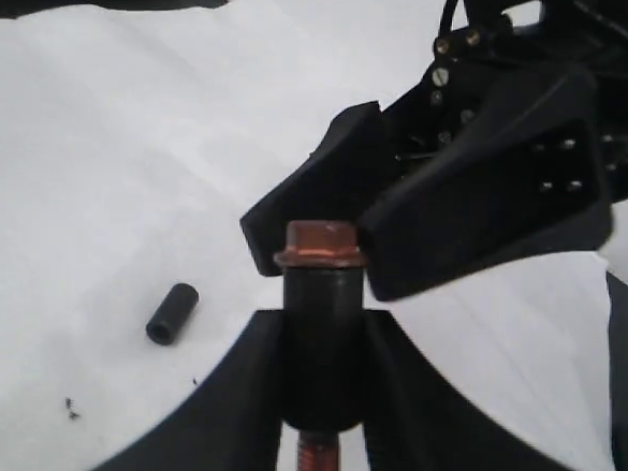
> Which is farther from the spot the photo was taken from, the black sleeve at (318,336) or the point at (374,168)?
The point at (374,168) is further.
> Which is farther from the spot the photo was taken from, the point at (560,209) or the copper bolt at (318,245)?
The point at (560,209) is further.
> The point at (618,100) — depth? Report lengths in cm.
15.9 centimetres.
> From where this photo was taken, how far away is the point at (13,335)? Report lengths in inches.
It's roughly 10.3 inches from the lens.
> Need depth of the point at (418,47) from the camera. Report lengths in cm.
Its depth is about 66.3 centimetres.
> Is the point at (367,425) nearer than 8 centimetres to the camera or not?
No.
